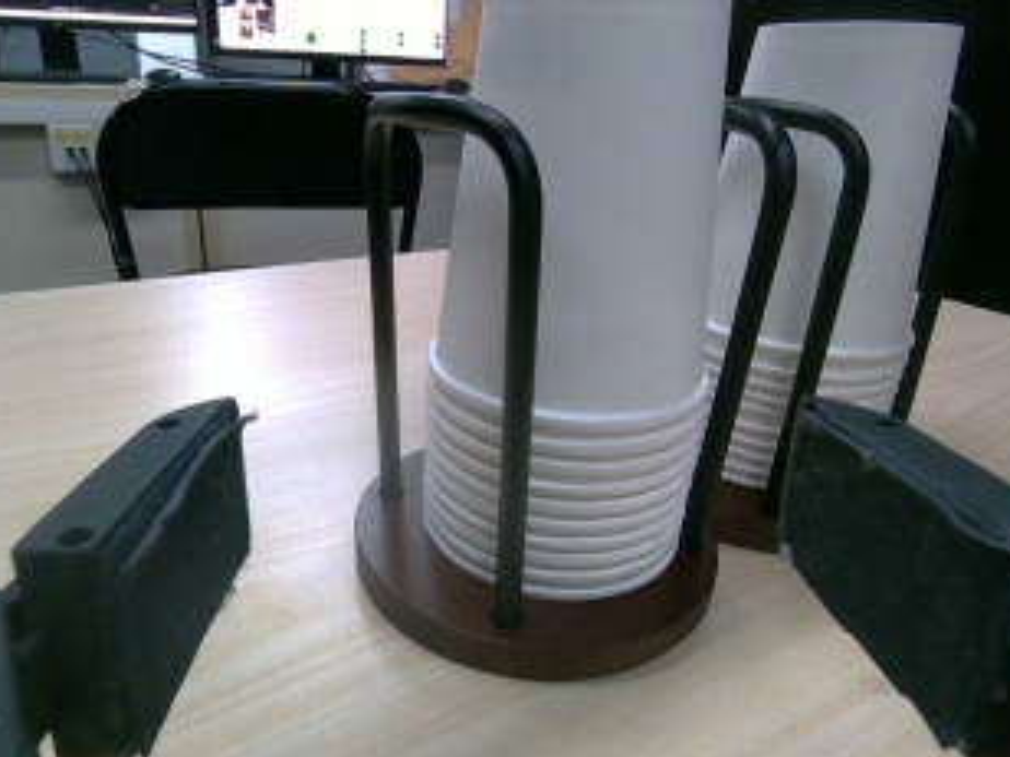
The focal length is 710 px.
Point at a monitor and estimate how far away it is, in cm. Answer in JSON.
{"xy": [332, 34], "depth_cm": 172.9}
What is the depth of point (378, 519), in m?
0.212
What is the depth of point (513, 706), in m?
0.167
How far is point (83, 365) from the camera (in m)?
0.341
